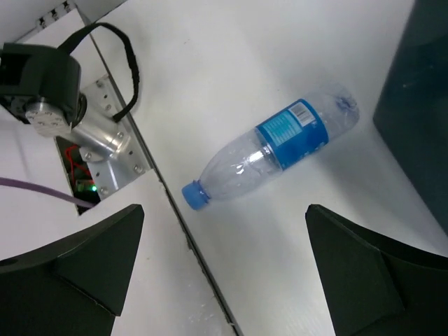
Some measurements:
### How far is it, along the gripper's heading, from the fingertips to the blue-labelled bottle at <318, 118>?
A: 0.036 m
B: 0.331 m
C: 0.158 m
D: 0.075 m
C

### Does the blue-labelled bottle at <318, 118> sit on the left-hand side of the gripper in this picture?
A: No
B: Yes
A

